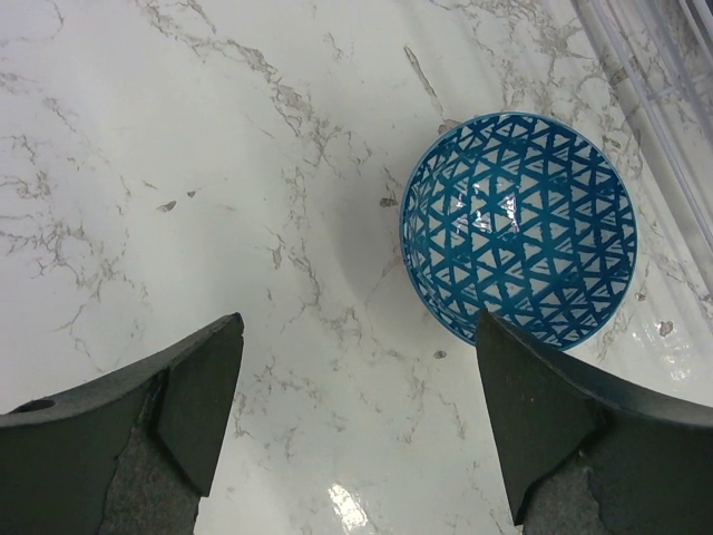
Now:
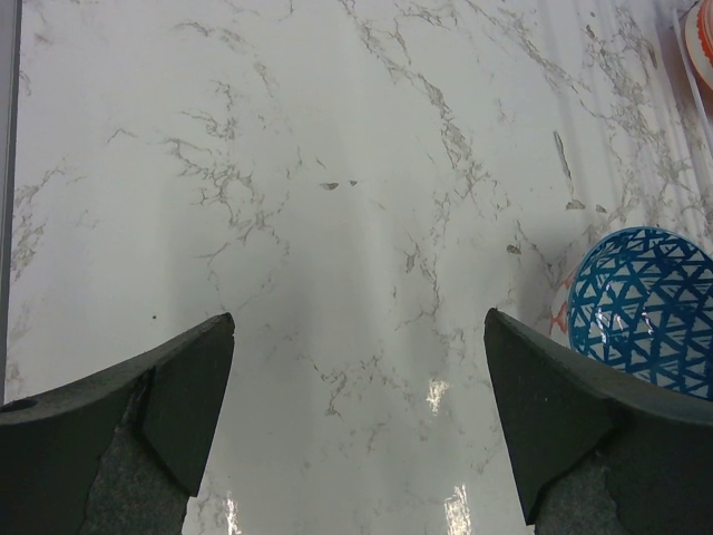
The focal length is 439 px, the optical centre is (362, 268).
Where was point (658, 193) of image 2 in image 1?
[546, 75]
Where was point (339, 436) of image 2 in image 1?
[254, 453]
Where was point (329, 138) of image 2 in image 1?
[150, 154]
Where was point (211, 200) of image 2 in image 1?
[50, 267]
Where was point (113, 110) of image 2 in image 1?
out of view
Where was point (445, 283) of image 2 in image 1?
[320, 266]
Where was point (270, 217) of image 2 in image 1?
[116, 263]
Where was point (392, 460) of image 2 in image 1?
[315, 459]
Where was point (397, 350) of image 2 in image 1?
[288, 352]
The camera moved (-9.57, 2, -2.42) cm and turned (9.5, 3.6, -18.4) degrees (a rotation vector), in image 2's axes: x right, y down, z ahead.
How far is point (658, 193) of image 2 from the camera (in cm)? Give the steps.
Match in image 1: (546, 75)
Lens distortion: small
With the camera's turn undone = (546, 75) rotated by (-9.5, -3.6, 18.4) degrees = (544, 217)
Disparity in x = 544 - 658 = -114 px
Pixels from centre = 544 - 362 = 182 px
Depth = (focal length * move right - pixels from centre * move ahead) / disparity = (439 * (-9.57) - 182 * (-2.42)) / (-114) = (-4201.23 - (-440.44)) / (-114) = -3760.79 / (-114) = 33.0 cm
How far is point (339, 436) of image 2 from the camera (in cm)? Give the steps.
Match in image 1: (254, 453)
Lens distortion: small
With the camera's turn undone = (254, 453) rotated by (-9.5, -3.6, 18.4) degrees = (143, 495)
Disparity in x = 143 - 339 = -196 px
Pixels from centre = 143 - 362 = -219 px
Depth = (focal length * move right - pixels from centre * move ahead) / disparity = (439 * (-9.57) - (-219) * (-2.42)) / (-196) = (-4201.23 - 529.98) / (-196) = -4731.21 / (-196) = 24.1 cm
